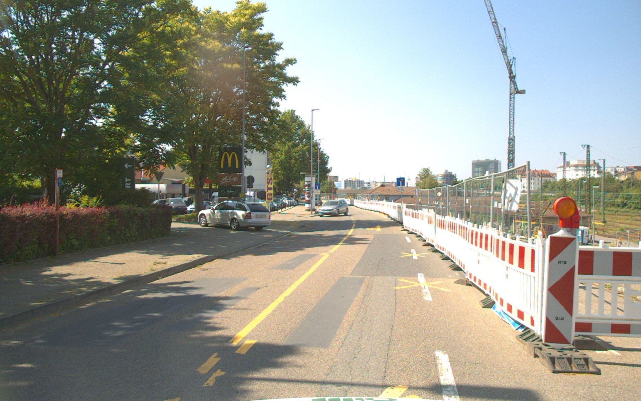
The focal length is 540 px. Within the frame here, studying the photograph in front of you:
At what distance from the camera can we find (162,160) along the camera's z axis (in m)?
22.3

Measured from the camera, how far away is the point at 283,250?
1735 cm

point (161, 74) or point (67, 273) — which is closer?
point (67, 273)

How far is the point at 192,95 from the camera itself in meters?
32.5

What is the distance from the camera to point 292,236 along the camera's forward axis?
24.4 metres

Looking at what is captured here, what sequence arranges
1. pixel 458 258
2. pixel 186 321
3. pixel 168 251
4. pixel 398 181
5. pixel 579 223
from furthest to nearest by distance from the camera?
pixel 579 223
pixel 398 181
pixel 168 251
pixel 458 258
pixel 186 321

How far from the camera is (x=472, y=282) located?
32.4 ft

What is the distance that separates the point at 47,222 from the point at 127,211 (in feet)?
14.1

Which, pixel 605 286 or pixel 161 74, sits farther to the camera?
pixel 161 74

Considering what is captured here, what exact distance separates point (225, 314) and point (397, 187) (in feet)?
107

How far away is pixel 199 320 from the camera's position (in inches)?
280

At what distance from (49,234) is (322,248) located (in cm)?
815

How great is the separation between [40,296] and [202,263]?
17.5ft

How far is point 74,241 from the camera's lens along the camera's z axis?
45.0 feet

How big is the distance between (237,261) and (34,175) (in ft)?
34.6

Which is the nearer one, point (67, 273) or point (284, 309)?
point (284, 309)

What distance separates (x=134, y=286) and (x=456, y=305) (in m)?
5.84

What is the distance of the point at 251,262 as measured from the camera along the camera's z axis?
13765mm

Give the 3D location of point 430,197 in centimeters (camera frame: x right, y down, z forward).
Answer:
(464, 2, 2381)

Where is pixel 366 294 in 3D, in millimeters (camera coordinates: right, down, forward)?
(666, 1515, 8828)

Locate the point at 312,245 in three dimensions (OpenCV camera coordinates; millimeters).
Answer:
(-471, 1622, 19048)

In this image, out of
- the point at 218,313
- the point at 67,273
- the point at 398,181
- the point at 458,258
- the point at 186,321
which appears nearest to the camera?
the point at 186,321

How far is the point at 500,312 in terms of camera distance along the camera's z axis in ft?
24.4
